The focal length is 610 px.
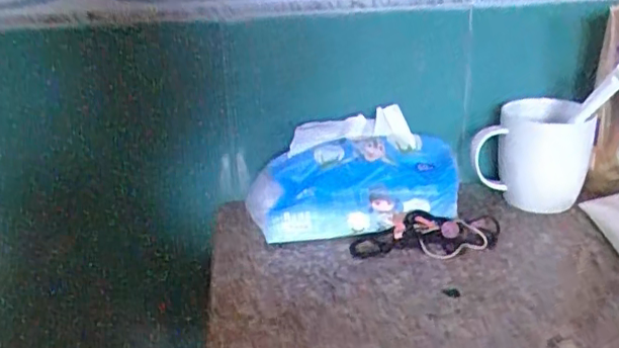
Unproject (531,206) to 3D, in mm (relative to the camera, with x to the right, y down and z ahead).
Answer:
(224, 33, 616)

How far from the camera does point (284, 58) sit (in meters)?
0.64

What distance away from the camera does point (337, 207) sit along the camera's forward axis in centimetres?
56.7

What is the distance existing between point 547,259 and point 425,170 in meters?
0.13

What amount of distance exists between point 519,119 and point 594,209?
0.11m

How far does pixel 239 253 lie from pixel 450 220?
0.20m

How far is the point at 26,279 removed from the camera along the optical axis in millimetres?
712

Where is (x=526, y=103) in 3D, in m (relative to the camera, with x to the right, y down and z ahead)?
(0.212, -0.069, 0.596)

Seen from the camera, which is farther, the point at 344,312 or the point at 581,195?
the point at 581,195

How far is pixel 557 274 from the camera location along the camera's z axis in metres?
0.51

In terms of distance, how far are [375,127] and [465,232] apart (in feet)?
0.41

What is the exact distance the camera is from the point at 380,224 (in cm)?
55.9

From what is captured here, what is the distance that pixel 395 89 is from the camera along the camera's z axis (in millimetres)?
804

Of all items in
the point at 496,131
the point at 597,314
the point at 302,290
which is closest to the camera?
the point at 597,314

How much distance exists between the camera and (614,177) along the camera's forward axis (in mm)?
617

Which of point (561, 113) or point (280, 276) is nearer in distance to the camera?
point (280, 276)

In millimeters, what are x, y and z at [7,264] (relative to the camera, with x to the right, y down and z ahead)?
(-344, 103, 697)

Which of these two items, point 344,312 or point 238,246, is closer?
point 344,312

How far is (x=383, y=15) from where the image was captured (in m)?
0.59

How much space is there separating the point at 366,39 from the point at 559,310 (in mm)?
325

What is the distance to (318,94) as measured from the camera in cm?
73.9

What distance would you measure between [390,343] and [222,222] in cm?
24.3

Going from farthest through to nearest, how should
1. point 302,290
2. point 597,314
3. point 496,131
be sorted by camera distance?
point 496,131 → point 302,290 → point 597,314
